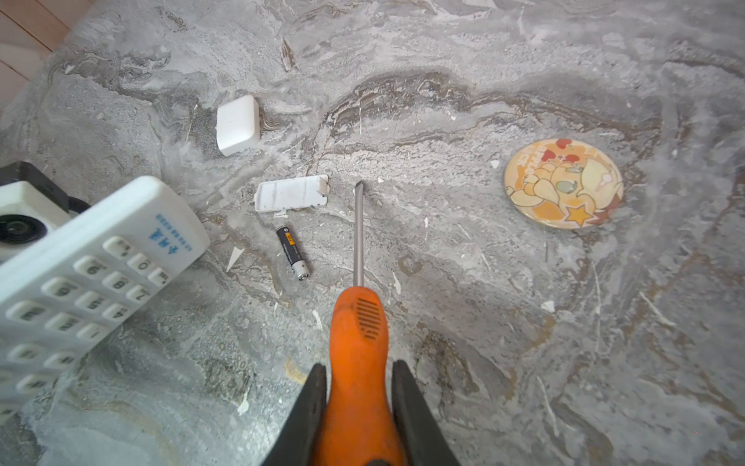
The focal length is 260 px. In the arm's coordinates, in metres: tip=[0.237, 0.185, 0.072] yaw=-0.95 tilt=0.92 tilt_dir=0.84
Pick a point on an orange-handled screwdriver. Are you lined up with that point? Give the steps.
Orange-handled screwdriver: pixel (358, 435)
Where the gripper would land if lowered straight down: (352, 377)
Gap right in the picture: about 0.009 m
Gap up in the picture: about -0.010 m
Picture right, in the arm's axes = (cos(yaw), sin(yaw)) = (cos(-0.95), sin(-0.95)) = (0.582, -0.813)
Picture up, in the arm's axes = (-sin(yaw), cos(yaw)) = (0.813, 0.582)
Move = gap right * picture right + gap up * picture up = 0.009 * (0.582, -0.813) + (-0.010) * (0.813, 0.582) = (-0.003, -0.013) m
Goal = tip + move = (0.237, 0.185) + (-0.003, -0.013) = (0.234, 0.172) m
Length of the move = sqrt((-0.003)^2 + (-0.013)^2) = 0.013 m
Lined up (within 0.02 m)? 0.013 < 0.02, so yes
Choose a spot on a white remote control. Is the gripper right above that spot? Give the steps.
White remote control: pixel (76, 282)
Where the gripper would land if lowered straight down: (352, 377)
Gap right in the picture: about -0.109 m
Gap up in the picture: about 0.033 m
Picture right, in the arm's axes = (cos(yaw), sin(yaw)) = (cos(-0.95), sin(-0.95)) = (0.582, -0.813)
Picture up, in the arm's axes = (-sin(yaw), cos(yaw)) = (0.813, 0.582)
Move = gap right * picture right + gap up * picture up = -0.109 * (0.582, -0.813) + 0.033 * (0.813, 0.582) = (-0.037, 0.108) m
Goal = tip + move = (0.237, 0.185) + (-0.037, 0.108) = (0.200, 0.293) m
Length of the move = sqrt((-0.037)^2 + 0.108^2) = 0.114 m
Lined up (within 0.02 m)? 0.114 >= 0.02, so no
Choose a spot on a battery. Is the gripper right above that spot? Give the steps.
Battery: pixel (296, 261)
Where the gripper would land if lowered straight down: (352, 377)
Gap right in the picture: about -0.054 m
Gap up in the picture: about 0.061 m
Picture right, in the arm's axes = (cos(yaw), sin(yaw)) = (cos(-0.95), sin(-0.95)) = (0.582, -0.813)
Picture up, in the arm's axes = (-sin(yaw), cos(yaw)) = (0.813, 0.582)
Move = gap right * picture right + gap up * picture up = -0.054 * (0.582, -0.813) + 0.061 * (0.813, 0.582) = (0.018, 0.079) m
Goal = tip + move = (0.237, 0.185) + (0.018, 0.079) = (0.255, 0.264) m
Length of the move = sqrt(0.018^2 + 0.079^2) = 0.081 m
Lined up (within 0.02 m)? 0.081 >= 0.02, so no
